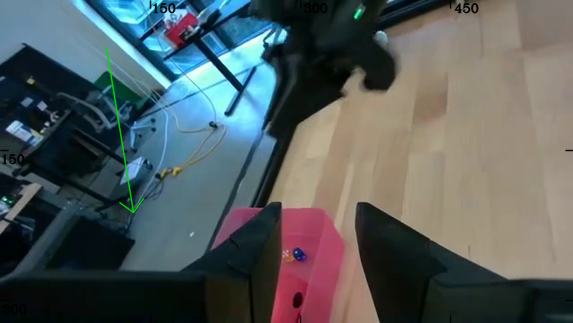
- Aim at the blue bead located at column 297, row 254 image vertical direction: down
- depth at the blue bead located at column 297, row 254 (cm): 40.7
